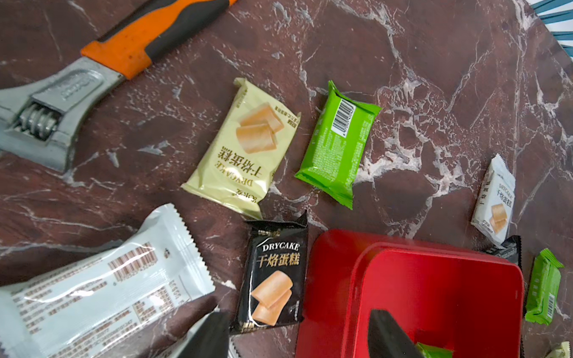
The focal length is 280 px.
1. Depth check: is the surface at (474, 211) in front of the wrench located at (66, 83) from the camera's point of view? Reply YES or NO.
NO.
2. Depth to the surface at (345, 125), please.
22 centimetres.
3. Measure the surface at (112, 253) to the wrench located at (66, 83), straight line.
8 centimetres.
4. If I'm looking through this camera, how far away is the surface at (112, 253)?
15 centimetres.
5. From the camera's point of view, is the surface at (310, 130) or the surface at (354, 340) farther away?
The surface at (310, 130).
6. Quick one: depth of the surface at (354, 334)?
17 centimetres.
